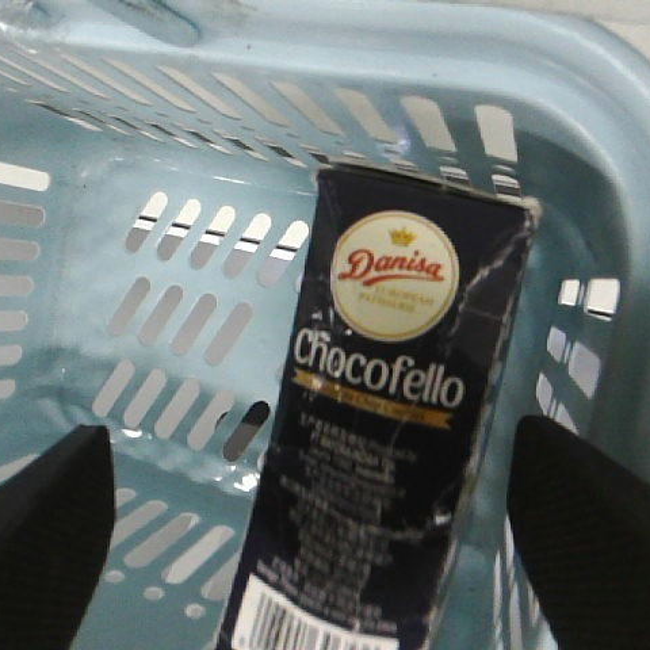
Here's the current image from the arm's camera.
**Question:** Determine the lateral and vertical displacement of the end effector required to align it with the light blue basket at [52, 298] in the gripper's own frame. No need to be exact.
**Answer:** Left: 5 in and down: 2 in.

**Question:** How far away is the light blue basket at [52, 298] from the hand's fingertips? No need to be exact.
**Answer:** Roughly 10 in.

